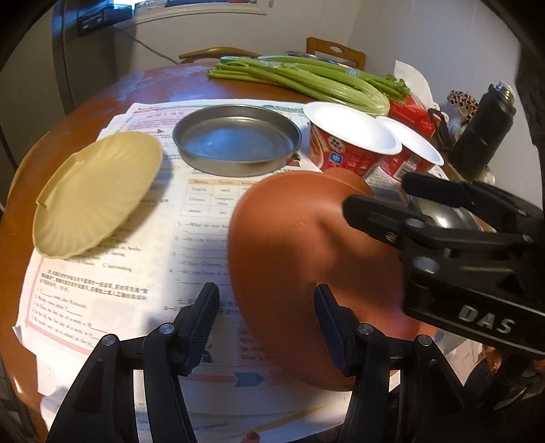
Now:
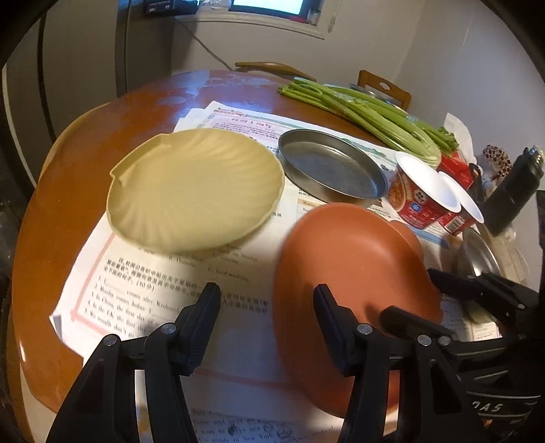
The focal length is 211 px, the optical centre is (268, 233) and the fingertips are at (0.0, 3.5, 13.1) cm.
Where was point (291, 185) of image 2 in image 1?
[187, 167]
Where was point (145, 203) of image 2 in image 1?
[64, 219]
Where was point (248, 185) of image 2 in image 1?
[140, 179]
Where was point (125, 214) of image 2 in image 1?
[48, 233]
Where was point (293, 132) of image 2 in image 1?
[196, 113]
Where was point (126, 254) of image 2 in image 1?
[52, 266]
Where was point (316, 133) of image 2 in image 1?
[222, 107]
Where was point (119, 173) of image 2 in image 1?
[43, 199]
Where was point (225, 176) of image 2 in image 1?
[124, 176]
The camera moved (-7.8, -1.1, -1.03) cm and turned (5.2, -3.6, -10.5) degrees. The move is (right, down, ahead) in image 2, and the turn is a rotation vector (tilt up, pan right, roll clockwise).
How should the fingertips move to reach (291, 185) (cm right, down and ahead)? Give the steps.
Match in image 1: (187, 167)
Lens distortion: too large to triangulate
Estimated depth ~ 20.3 cm
Right of the camera = (x - centre x) * depth / focal length = (291 - 268) * 20.3 / 211 = 2.2 cm
Down from the camera = (y - centre y) * depth / focal length = (185 - 233) * 20.3 / 211 = -4.6 cm
From the fingertips = (right, down, depth) - fingertips = (2.2, -4.6, 20.3) - (0.0, 3.5, 13.1) = (2.2, -8.1, 7.2) cm
Between the fingers? no
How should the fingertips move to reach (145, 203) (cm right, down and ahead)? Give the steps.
Match in image 1: (64, 219)
Lens distortion: too large to triangulate
Estimated depth ~ 14.5 cm
Right of the camera ~ -9.8 cm
Down from the camera ~ -2.3 cm
From the fingertips = (right, down, depth) - fingertips = (-9.8, -2.3, 14.5) - (0.0, 3.5, 13.1) = (-9.8, -5.8, 1.4) cm
Between the fingers? no
